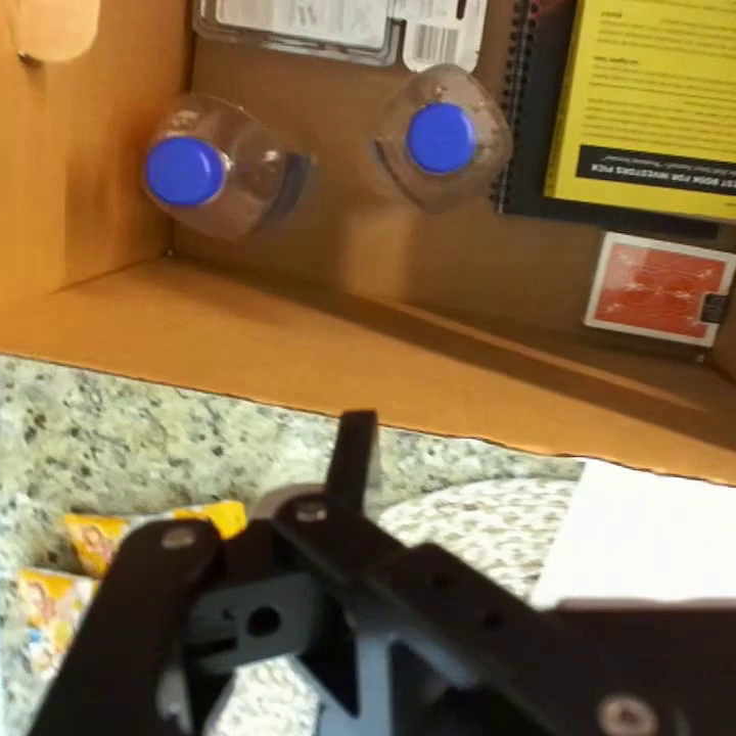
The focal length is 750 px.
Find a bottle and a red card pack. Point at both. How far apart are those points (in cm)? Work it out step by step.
Bottle: pixel (242, 174), depth ≈ 35.9 cm
Red card pack: pixel (661, 289), depth ≈ 51.4 cm
Gap across the image ≈ 24.8 cm
Depth gap = 51.4 - 35.9 = 15.5 cm
Total distance = √(gap across the image² + depth gap²) = √(24.8² + 15.5²) = 29.2 cm
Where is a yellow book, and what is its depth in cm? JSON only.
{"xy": [687, 93], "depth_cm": 45.7}
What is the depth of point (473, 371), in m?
0.38
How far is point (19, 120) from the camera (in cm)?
30.3
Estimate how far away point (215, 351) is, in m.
0.33
